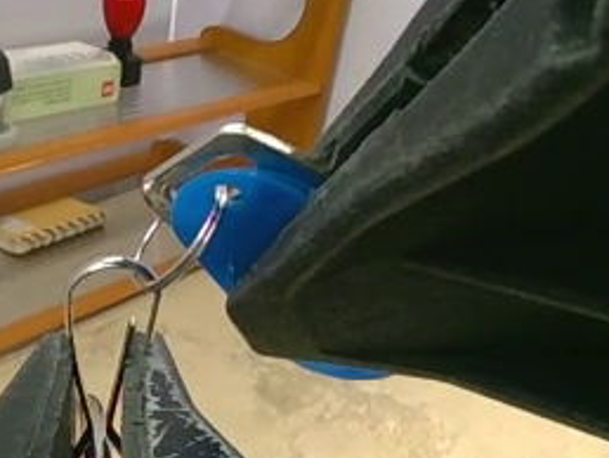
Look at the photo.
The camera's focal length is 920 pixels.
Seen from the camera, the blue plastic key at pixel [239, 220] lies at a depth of 117 millimetres.
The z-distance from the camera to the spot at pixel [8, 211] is 802 millimetres.
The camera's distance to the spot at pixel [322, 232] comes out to 105 millimetres.
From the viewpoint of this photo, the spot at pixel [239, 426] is 614 millimetres away.
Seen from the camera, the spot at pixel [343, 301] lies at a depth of 116 millimetres.
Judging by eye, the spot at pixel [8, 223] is 780 millimetres from the camera.
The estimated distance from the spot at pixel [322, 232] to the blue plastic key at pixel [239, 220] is 16 millimetres.
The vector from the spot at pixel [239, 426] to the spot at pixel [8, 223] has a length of 303 millimetres.
